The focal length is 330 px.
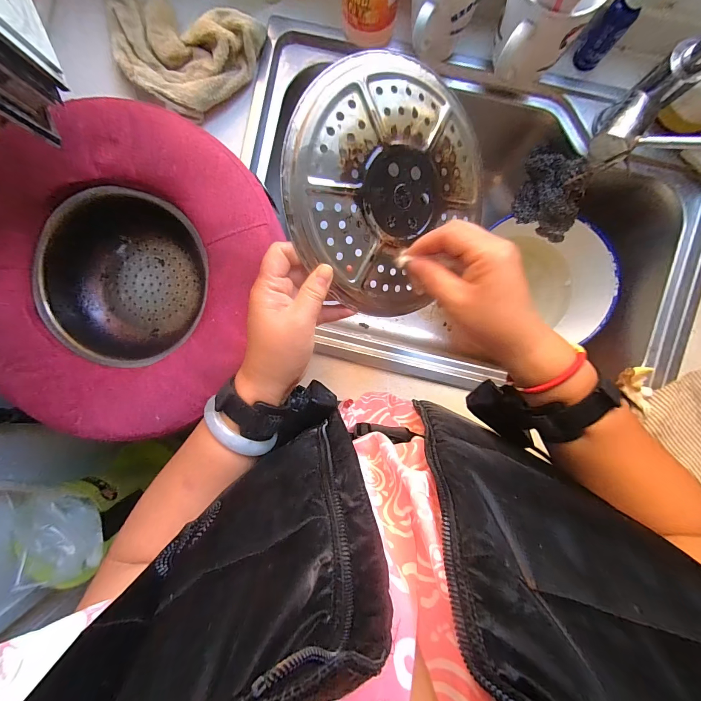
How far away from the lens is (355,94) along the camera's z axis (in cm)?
25.1

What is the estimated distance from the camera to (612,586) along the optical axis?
0.149 m

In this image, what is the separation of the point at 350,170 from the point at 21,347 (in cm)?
43.0

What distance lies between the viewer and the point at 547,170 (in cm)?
49.6

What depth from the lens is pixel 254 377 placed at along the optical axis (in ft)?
0.865

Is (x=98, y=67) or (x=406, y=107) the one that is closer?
(x=406, y=107)

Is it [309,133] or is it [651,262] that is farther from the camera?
[651,262]

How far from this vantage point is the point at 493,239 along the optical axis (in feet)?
0.767

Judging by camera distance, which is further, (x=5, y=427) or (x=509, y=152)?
(x=5, y=427)

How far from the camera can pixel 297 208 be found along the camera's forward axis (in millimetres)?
254

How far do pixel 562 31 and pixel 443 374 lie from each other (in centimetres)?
41.9

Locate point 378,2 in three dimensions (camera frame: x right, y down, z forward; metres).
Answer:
(0.034, -0.423, 0.399)

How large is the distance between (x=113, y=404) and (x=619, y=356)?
2.390 ft

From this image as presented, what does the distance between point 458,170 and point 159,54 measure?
45.7 cm

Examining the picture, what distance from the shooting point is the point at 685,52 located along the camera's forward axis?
343mm

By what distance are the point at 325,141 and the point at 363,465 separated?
0.252 m

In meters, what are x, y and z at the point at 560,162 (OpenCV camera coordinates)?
(0.309, -0.277, 0.484)

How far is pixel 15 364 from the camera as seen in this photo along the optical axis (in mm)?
384

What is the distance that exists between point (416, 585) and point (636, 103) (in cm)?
55.8

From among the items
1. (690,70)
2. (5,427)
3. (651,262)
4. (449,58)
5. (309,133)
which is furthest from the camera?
(5,427)

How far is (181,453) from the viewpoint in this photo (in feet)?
0.943

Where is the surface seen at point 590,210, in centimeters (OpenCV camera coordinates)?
(50.8, -29.7, 69.6)

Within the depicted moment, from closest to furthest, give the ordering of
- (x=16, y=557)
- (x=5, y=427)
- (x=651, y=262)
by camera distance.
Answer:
(x=651, y=262), (x=5, y=427), (x=16, y=557)
